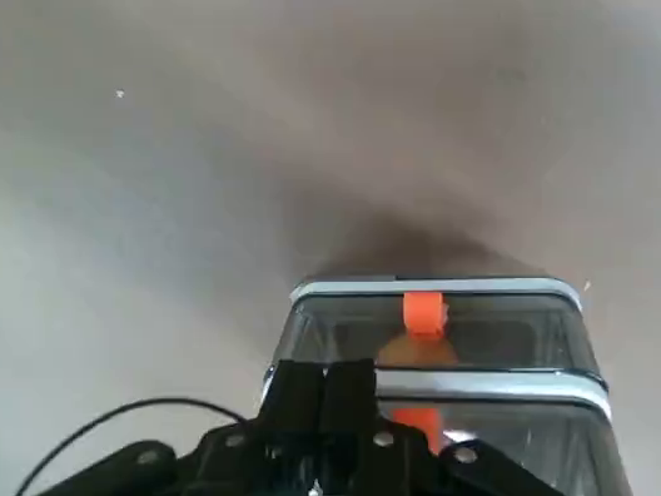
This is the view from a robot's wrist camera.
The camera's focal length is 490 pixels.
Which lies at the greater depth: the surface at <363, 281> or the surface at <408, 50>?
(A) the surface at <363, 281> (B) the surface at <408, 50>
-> A
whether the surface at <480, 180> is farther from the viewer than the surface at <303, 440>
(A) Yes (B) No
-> A
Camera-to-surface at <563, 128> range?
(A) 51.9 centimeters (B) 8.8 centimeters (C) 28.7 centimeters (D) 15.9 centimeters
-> D
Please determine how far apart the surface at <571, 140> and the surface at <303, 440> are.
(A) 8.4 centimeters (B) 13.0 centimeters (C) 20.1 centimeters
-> B
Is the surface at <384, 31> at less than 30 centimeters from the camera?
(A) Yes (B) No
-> A
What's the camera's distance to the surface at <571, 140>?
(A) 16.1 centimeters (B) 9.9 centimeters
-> A
